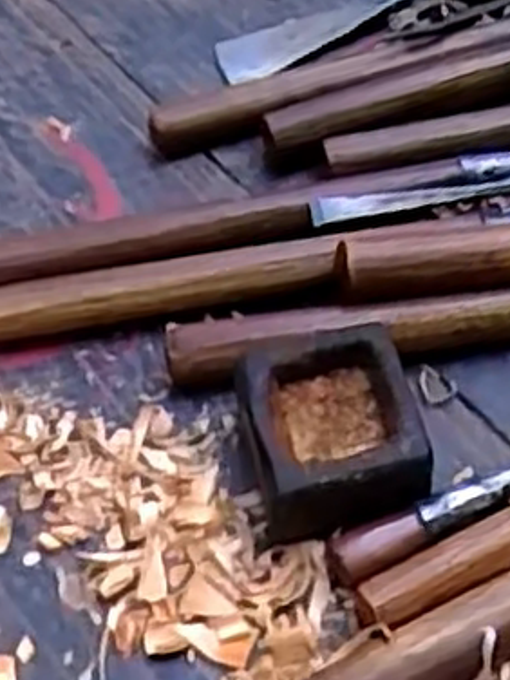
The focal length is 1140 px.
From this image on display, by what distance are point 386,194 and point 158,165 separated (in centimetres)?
8.4

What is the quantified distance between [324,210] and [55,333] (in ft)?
0.299

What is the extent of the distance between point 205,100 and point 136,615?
180 mm

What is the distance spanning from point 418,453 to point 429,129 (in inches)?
4.95

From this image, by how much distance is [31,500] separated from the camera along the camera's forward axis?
32.6cm

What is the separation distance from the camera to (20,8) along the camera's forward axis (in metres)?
0.448

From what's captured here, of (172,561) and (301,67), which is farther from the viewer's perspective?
(301,67)

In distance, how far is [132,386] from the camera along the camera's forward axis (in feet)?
1.133

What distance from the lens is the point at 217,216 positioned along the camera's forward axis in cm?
36.2

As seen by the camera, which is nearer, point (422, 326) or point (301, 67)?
point (422, 326)

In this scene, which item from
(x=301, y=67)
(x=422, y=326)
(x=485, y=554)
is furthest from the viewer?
(x=301, y=67)

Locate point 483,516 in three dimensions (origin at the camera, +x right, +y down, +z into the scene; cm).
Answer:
(6.1, 4.7, 30.0)

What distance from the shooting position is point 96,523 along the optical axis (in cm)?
32.1

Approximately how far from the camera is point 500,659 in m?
0.280

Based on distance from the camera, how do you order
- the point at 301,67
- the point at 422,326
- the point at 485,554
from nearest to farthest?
the point at 485,554 < the point at 422,326 < the point at 301,67

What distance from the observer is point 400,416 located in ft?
0.989

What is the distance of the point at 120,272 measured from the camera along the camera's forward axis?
350 millimetres

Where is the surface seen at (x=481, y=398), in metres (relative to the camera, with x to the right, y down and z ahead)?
(0.067, 0.017, 0.333)

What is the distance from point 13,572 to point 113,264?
0.315ft

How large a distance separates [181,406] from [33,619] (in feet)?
0.235

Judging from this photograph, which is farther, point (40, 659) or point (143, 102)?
point (143, 102)

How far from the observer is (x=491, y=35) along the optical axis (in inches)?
15.59

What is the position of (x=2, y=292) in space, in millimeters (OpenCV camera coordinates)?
(-76, -15, 353)
